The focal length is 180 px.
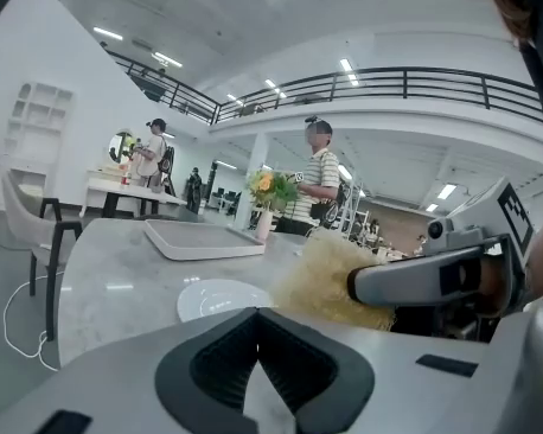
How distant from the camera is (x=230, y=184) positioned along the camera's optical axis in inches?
216.04

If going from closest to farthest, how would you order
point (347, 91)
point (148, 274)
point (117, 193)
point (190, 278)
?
point (148, 274)
point (190, 278)
point (117, 193)
point (347, 91)

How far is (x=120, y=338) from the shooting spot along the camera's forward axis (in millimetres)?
117

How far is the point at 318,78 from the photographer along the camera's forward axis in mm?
3046

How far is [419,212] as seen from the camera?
4.700 metres

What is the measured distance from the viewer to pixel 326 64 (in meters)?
3.163

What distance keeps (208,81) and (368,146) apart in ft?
16.143

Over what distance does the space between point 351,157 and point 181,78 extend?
210.08 inches

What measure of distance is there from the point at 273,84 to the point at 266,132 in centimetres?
175.6

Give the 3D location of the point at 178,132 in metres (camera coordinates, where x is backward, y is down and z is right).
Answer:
(-4.453, -2.451, -2.615)

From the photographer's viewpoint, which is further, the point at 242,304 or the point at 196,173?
the point at 196,173

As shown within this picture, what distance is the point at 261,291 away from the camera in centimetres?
29.5

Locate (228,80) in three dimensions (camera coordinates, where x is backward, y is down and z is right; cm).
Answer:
(-442.2, -402.7, -119.4)

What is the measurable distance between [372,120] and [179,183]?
5.009 metres

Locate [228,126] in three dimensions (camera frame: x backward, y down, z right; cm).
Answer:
(-435.8, -240.8, -111.0)

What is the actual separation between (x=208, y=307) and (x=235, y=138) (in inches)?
192.08

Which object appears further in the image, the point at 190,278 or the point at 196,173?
the point at 196,173

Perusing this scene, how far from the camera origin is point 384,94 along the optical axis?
7.509ft

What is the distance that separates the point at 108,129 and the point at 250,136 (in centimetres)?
302.1

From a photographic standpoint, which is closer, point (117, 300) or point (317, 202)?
point (117, 300)

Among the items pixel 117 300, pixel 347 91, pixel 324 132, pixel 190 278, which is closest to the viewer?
pixel 117 300

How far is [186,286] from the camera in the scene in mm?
252

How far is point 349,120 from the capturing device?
259.1 cm
